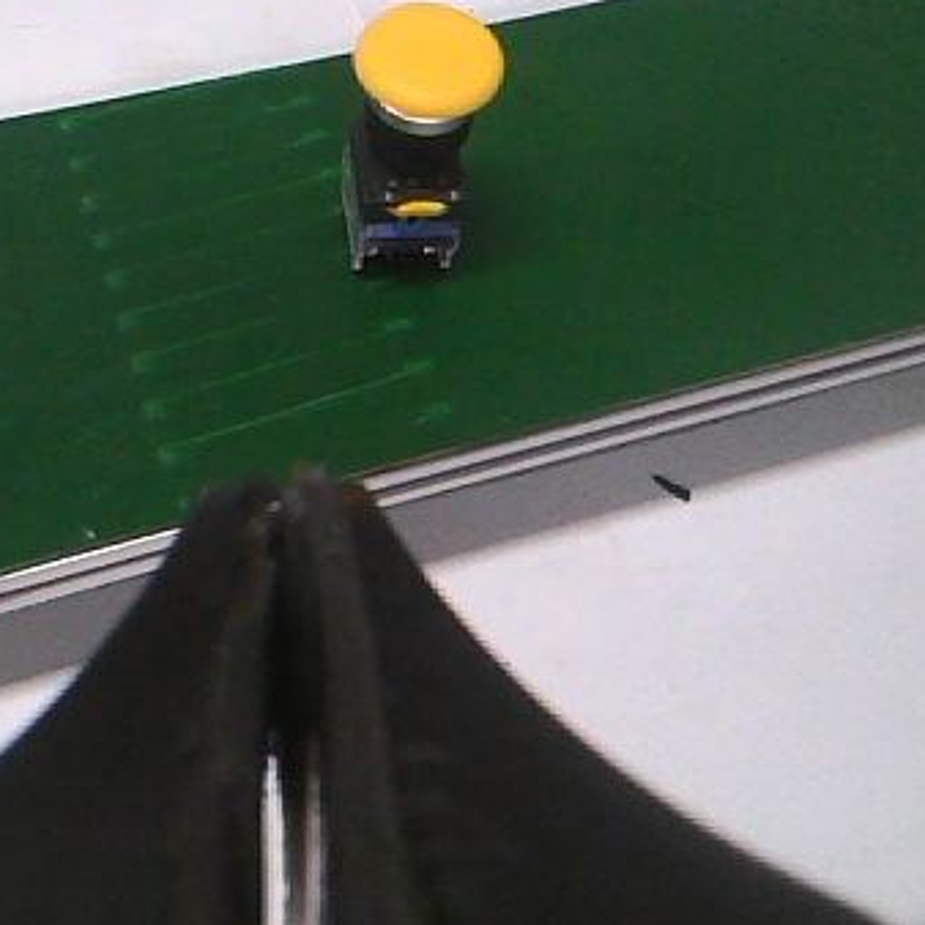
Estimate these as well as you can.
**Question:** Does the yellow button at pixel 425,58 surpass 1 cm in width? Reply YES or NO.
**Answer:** YES

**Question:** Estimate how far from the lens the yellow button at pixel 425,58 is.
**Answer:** around 336 mm

